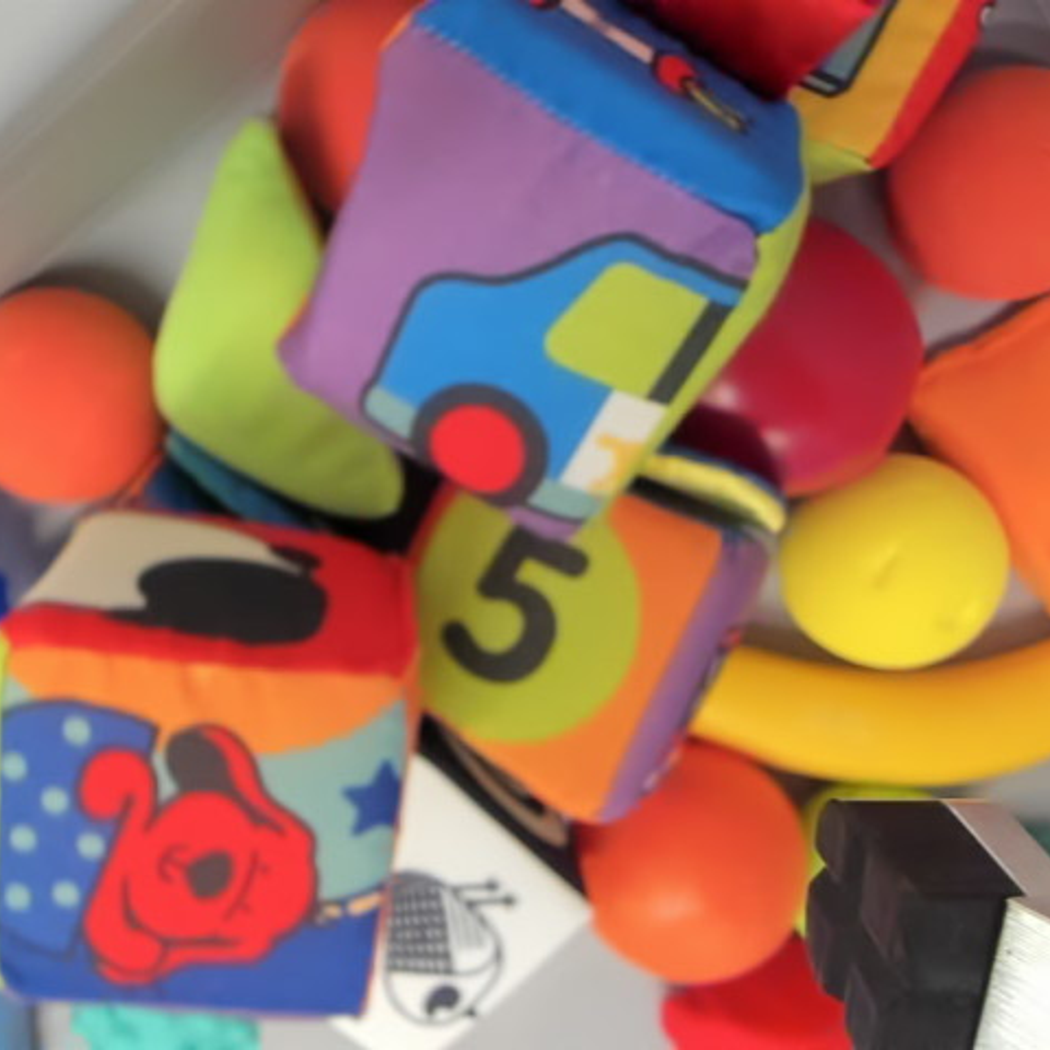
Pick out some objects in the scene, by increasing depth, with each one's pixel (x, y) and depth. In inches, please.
orange fabric toy: [860, 108]; 9.7 in
green fabric toy: [252, 265]; 10.0 in
orange ball: [327, 99]; 10.5 in
orange number fabric cube: [578, 668]; 10.7 in
dark red ball: [827, 379]; 10.9 in
yellow ball: [902, 565]; 12.0 in
orange ball: [705, 880]; 12.6 in
yellow ball: [810, 814]; 14.3 in

